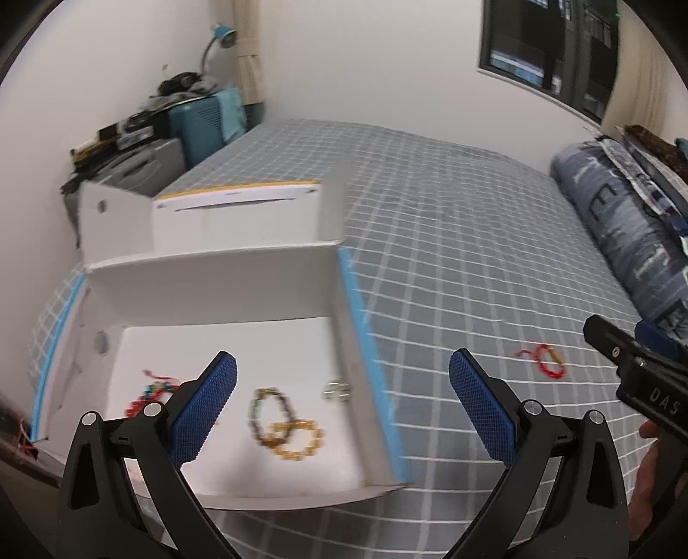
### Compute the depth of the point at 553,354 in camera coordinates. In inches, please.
12.2in

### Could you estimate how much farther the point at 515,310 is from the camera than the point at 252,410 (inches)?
5.3in

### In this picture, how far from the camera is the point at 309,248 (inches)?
10.6in

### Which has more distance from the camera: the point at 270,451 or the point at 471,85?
the point at 471,85

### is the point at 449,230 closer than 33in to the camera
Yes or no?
yes

